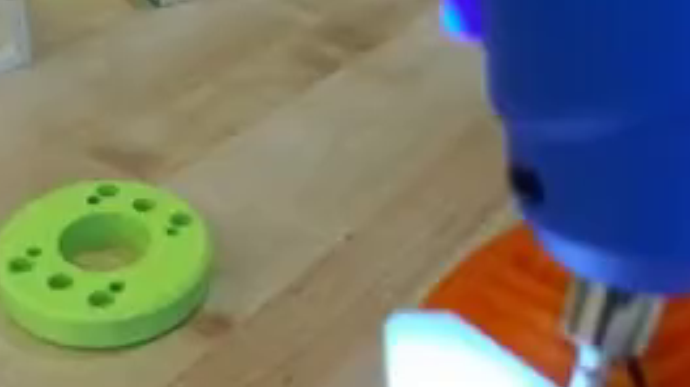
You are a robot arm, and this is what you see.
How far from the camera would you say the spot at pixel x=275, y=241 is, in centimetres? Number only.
43.8
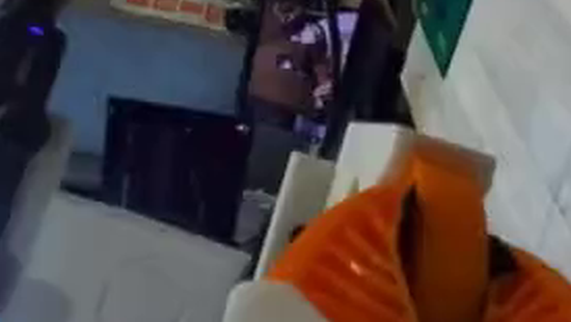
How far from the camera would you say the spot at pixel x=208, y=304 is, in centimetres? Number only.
28.5
